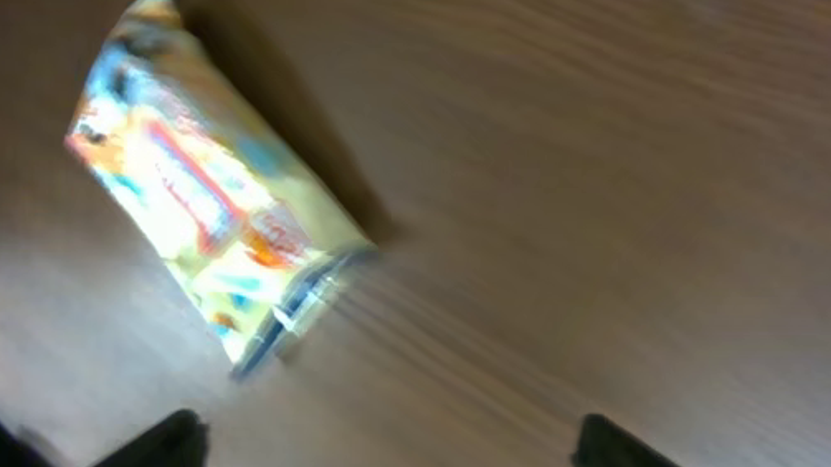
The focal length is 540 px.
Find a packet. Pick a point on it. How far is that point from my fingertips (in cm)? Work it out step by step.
Where the fingertips would meet: at (385, 440), depth ~ 9.5 cm
Packet: at (256, 240), depth ~ 29.5 cm
Ahead = object depth - fingertip depth = 29.5 - 9.5 = 20.0 cm
Right of the fingertips ~ -7.1 cm
Down from the fingertips ~ -3.7 cm
Straight-line distance = sqrt(ahead**2 + right**2 + down**2) = sqrt(20.0**2 + (-7.1)**2 + (-3.7)**2) = 21.5 cm
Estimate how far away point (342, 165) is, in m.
0.300
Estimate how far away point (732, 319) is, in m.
0.219
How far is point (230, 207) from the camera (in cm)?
30.1
